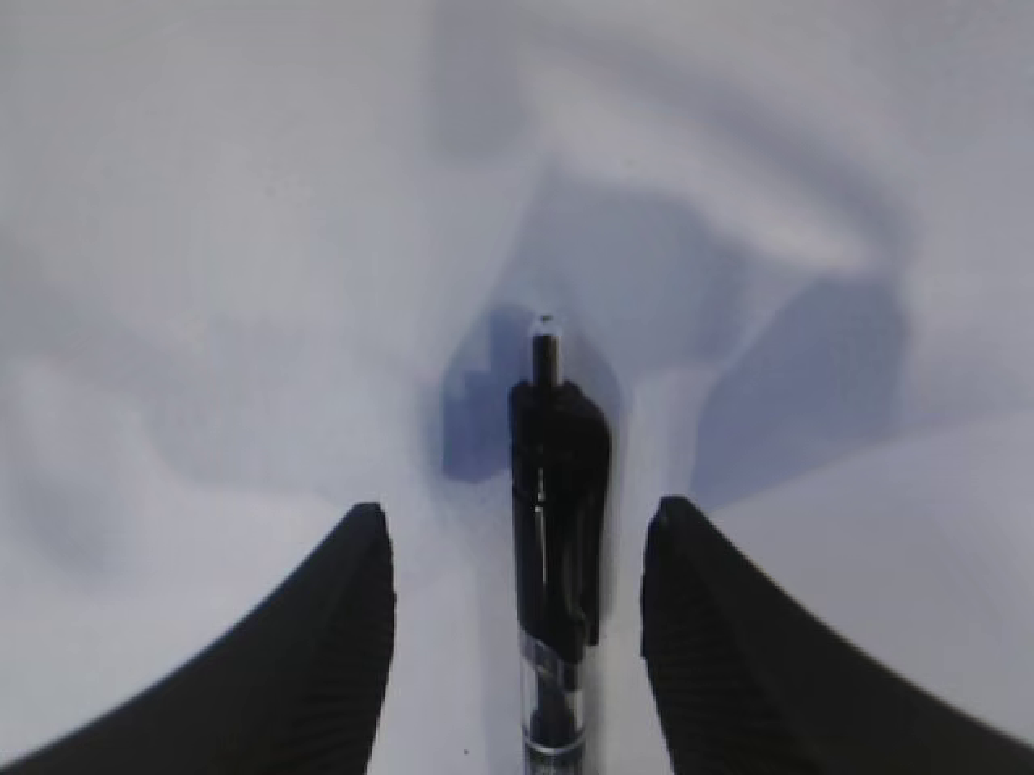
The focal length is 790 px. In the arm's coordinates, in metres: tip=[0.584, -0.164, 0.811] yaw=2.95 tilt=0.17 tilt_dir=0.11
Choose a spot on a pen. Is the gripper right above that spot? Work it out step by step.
Pen: at (558, 428)
Spot straight below the gripper: (516, 502)
Error right in the picture ≈ 0.007 m
Error up in the picture ≈ 0.013 m
Picture right, in the arm's axes = (cos(yaw), sin(yaw)) = (cos(2.95), sin(2.95)) = (-0.982, 0.190)
Picture up, in the arm's axes = (-sin(yaw), cos(yaw)) = (-0.190, -0.982)
Move = error right × picture right + error up × picture up = 0.007 × (-0.982, 0.190) + 0.013 × (-0.190, -0.982) = (-0.009, -0.011) m
Target = tip + move = (0.584, -0.164) + (-0.009, -0.011) = (0.575, -0.175) m
Distance to move = √((-0.009)² + (-0.011)²) = 0.014 m
Lined up (within 0.02 m)? 0.014 < 0.02, so yes
